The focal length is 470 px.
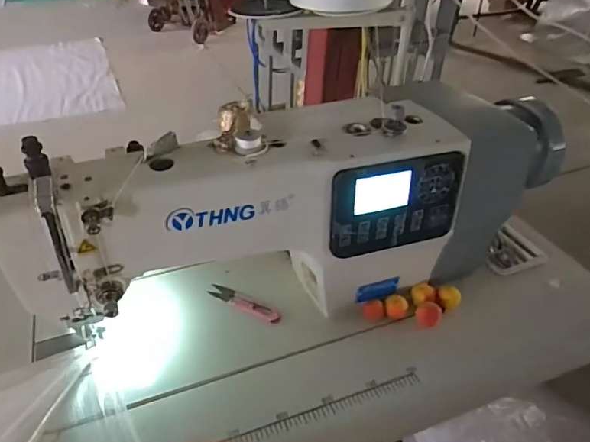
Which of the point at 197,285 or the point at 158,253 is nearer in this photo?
the point at 158,253

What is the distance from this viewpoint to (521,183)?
1.860 feet

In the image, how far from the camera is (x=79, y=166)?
0.425 metres

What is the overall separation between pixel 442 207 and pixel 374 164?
3.89 inches

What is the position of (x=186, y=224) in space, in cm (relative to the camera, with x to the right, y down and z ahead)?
(-9.9, 0.3, 42.7)

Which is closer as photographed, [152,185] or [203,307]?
[152,185]

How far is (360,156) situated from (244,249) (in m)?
0.143

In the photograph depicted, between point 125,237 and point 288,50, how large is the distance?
5.012ft

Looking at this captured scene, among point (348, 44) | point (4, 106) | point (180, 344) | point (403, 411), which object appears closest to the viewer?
point (403, 411)

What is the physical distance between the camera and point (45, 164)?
1.308ft

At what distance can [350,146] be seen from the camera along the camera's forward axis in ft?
1.519

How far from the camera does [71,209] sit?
1.250 ft

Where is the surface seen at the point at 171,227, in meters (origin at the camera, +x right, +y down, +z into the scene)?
(-0.113, 0.006, 0.424)

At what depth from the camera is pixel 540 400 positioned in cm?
96.7

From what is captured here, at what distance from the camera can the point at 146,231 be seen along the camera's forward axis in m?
0.417

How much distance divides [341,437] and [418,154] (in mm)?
294

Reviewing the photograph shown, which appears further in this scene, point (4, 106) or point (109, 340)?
point (4, 106)

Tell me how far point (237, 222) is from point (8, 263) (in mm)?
200

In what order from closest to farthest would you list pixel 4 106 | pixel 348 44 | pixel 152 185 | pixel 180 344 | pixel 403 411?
pixel 152 185, pixel 403 411, pixel 180 344, pixel 348 44, pixel 4 106

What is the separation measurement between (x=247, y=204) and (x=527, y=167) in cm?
32.9

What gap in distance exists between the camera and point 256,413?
570 millimetres

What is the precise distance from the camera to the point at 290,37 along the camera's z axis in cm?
175.5

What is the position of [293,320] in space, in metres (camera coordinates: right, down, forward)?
(-0.004, 0.123, 0.596)
